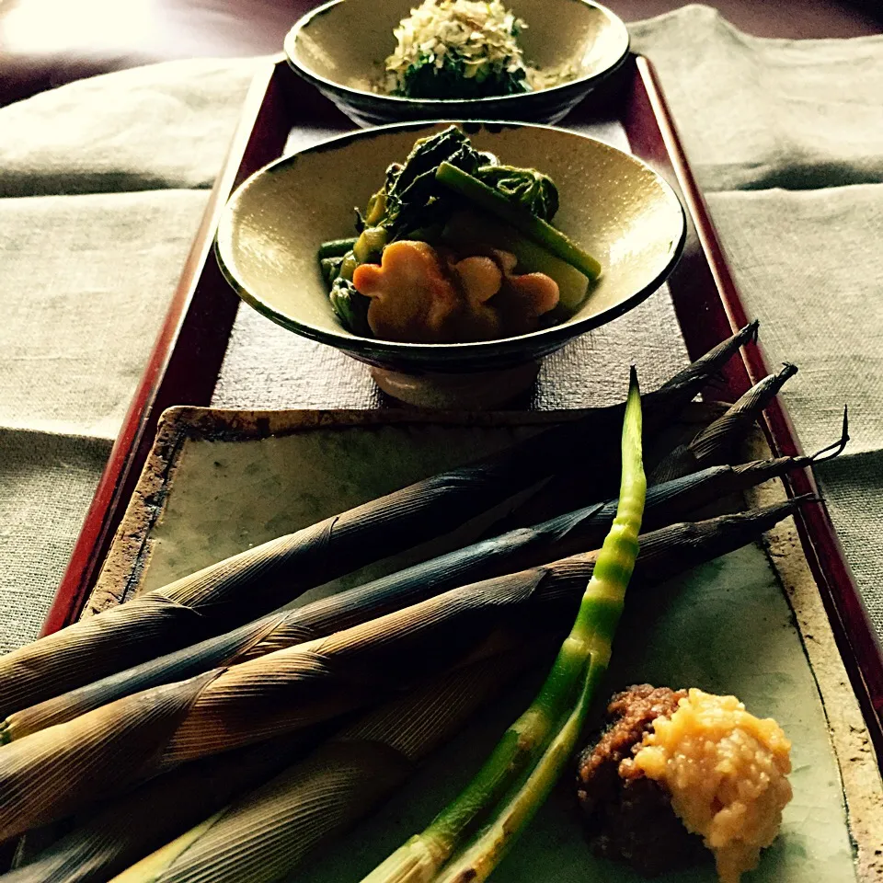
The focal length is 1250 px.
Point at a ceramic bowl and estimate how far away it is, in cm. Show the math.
Position in the image: (351, 177)
Endpoints: (219, 258), (682, 243)
Size in pixels = √((682 − 219)² + (258 − 243)²) = 463 px
Actual size ≈ 13.8 cm
Distance from the camera = focal length × actual size ÷ size in pixels = 1250 × 13.8 ÷ 463 = 37.3 cm
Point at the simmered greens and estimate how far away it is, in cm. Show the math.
Position in the image: (451, 256)
Endpoints: (321, 264), (572, 242)
Size in pixels = √((572 − 321)² + (264 − 242)²) = 252 px
Actual size ≈ 7.0 cm
Distance from the camera = focal length × actual size ÷ size in pixels = 1250 × 7.0 ÷ 252 = 34.7 cm
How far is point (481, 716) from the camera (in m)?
0.28
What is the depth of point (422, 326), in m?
0.34
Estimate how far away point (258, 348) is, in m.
0.41
